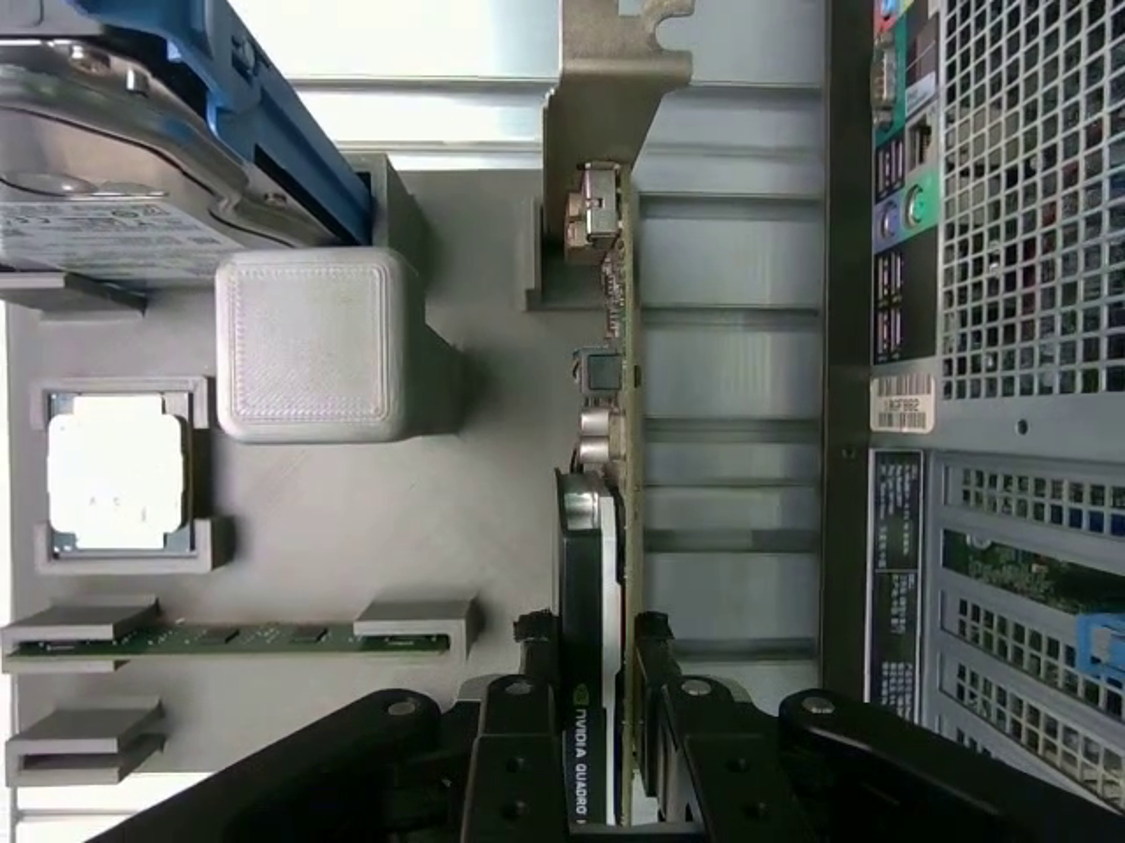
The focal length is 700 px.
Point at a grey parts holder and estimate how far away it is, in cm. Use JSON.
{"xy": [326, 346], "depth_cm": 9.9}
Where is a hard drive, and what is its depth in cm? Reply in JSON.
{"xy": [162, 153], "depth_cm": 11.6}
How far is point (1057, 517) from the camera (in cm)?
17.4
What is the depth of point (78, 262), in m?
0.191
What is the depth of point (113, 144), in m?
0.111
